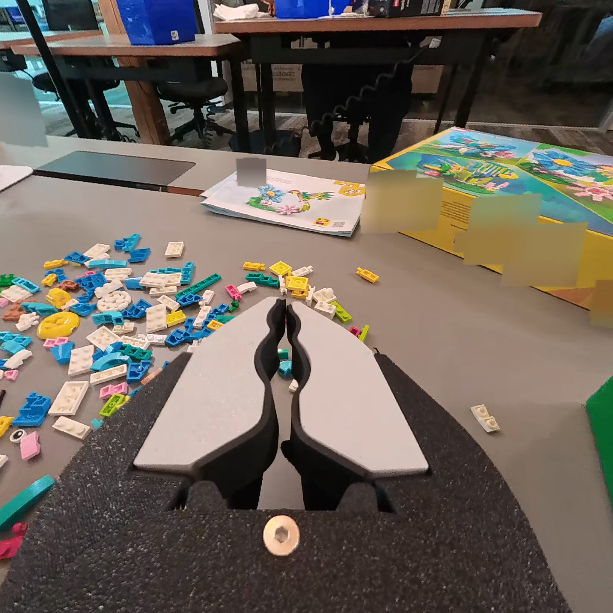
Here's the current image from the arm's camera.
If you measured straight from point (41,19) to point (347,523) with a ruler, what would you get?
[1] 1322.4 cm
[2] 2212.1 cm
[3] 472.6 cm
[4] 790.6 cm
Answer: [3]
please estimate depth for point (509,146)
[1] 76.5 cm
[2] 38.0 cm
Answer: [2]
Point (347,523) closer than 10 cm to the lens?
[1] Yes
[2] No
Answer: [1]
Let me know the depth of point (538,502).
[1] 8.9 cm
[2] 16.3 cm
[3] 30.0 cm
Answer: [2]
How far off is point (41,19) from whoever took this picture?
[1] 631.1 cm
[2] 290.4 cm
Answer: [2]
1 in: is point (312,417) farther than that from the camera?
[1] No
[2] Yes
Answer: [2]
